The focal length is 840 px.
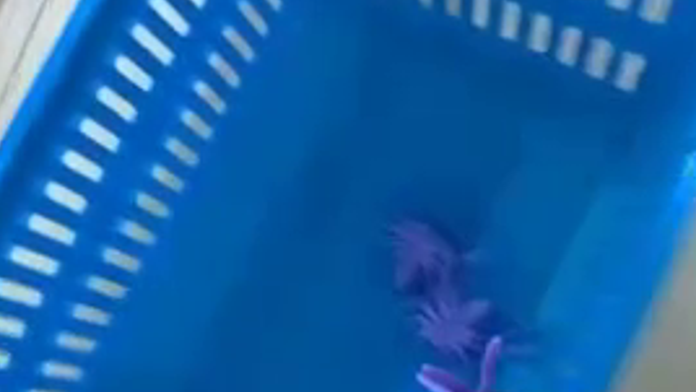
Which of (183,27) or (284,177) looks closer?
(183,27)

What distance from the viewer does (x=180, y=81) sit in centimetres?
18.8

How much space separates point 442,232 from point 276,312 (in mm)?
43

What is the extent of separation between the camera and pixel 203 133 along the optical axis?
20.1cm

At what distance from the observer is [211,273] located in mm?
201

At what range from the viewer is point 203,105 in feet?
0.65

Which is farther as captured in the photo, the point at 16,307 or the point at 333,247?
the point at 333,247

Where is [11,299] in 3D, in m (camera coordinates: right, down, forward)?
(-0.066, 0.021, 0.168)

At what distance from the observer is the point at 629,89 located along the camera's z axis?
0.19 metres

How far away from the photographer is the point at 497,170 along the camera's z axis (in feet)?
0.64

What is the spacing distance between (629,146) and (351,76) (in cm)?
6.7

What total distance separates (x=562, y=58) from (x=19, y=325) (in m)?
0.13

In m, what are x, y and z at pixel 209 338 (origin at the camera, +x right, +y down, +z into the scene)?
(-0.033, 0.034, 0.198)

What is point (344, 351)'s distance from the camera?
19.1 cm

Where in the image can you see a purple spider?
[458, 390]

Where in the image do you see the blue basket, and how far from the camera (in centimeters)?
(175, 266), 20.1 centimeters

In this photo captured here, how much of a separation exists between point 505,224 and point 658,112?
41 mm

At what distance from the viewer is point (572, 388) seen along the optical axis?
12.9 cm
